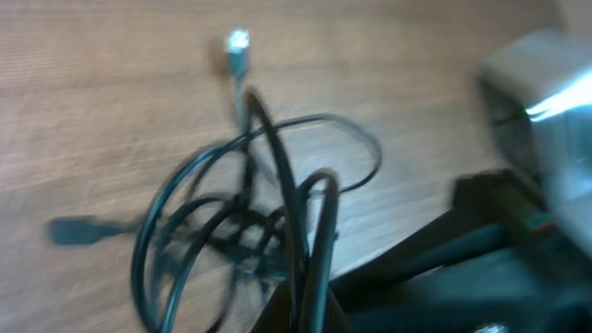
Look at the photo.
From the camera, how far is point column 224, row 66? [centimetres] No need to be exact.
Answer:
29 cm
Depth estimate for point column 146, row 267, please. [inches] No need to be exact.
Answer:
9 in
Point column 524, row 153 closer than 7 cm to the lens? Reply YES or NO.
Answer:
NO
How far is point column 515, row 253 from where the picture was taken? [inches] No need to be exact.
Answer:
5 in
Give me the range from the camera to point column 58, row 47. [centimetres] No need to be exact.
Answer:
24 cm
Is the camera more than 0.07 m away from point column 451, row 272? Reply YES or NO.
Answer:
YES
